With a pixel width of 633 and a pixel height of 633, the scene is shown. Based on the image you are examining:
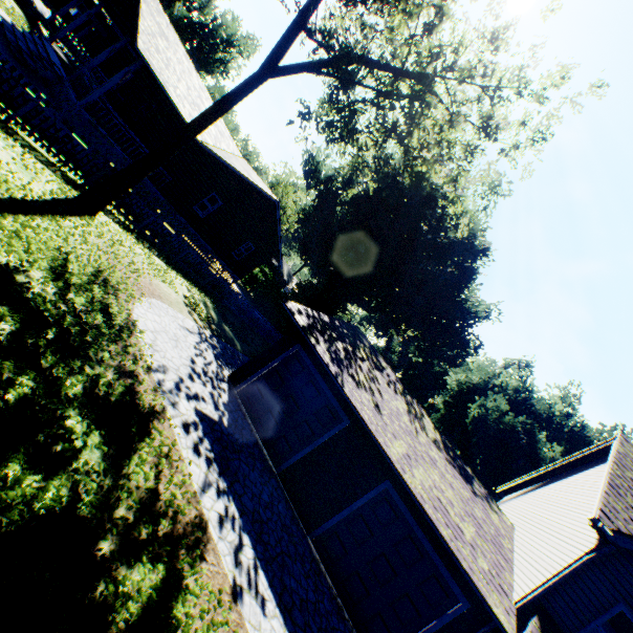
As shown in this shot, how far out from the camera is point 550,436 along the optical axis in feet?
147

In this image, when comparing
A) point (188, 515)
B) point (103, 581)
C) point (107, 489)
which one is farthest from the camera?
point (188, 515)

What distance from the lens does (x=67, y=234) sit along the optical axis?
844 centimetres

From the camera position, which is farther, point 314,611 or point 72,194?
point 72,194

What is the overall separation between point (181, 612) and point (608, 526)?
33.1ft

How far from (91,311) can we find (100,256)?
283 cm

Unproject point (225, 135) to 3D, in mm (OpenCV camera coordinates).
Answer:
(-5969, -11884, 22168)

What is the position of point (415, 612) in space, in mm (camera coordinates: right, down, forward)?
(2656, 7945, 8915)

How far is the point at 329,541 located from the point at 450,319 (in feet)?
117

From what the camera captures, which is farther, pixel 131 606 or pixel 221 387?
pixel 221 387

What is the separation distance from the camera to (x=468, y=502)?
11317 mm

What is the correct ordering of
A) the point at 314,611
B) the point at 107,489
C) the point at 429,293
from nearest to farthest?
the point at 107,489, the point at 314,611, the point at 429,293

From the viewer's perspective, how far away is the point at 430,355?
141 feet

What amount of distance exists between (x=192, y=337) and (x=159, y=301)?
1.69 m

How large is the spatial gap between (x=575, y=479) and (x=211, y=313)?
56.9ft

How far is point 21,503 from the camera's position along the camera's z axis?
12.0ft

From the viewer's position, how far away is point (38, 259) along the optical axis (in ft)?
22.0

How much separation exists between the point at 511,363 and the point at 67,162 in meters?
54.0

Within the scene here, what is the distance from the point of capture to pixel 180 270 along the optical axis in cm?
1629

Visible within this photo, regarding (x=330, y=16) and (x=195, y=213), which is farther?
(x=195, y=213)

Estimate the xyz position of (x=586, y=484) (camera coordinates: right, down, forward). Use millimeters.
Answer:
(9926, 6197, 12424)

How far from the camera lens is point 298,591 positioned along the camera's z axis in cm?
769

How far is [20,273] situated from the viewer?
6058mm
